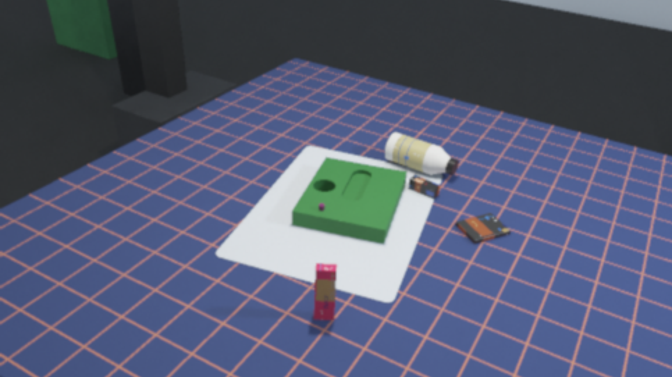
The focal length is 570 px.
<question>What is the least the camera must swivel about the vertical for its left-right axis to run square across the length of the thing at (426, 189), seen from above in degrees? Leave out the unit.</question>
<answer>55</answer>
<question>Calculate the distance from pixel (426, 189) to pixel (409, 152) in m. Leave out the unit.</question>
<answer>0.090</answer>
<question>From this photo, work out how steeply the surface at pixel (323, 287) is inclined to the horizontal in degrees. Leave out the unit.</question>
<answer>90</answer>
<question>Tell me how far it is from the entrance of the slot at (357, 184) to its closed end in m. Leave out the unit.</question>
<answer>0.008</answer>
